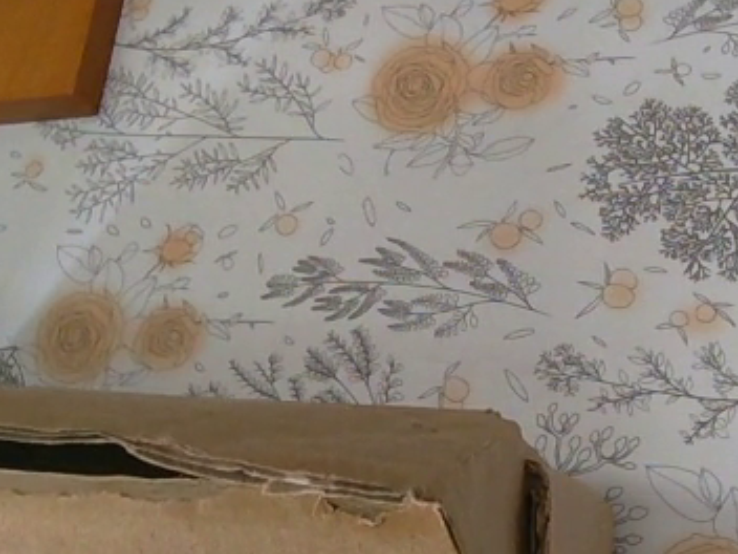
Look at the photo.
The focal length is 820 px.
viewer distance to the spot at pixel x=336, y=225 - 328 millimeters.
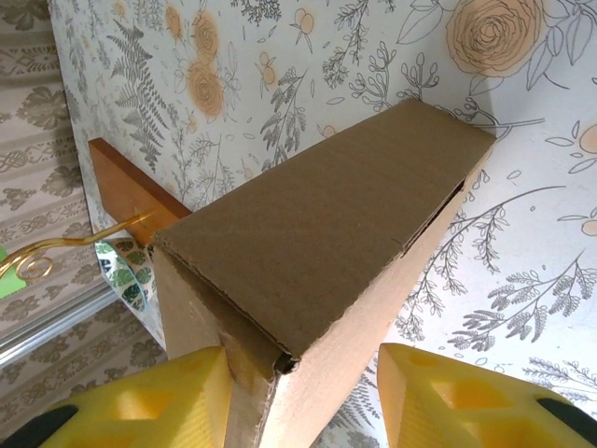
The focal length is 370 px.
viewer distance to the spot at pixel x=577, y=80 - 149 millimeters.
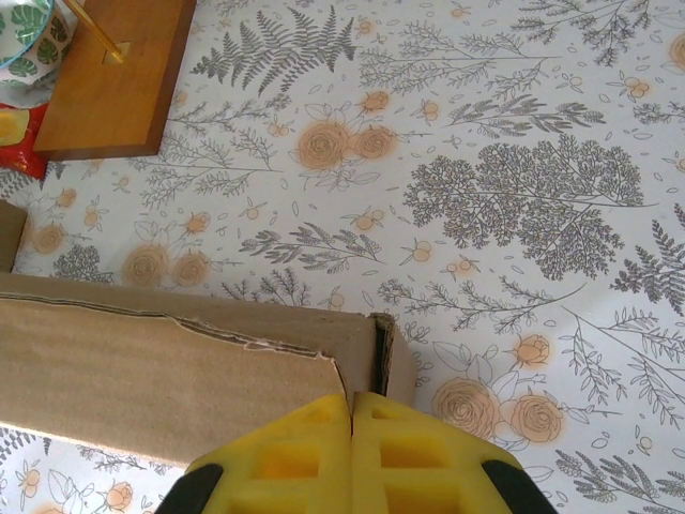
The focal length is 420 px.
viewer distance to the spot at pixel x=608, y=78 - 304 millimeters.
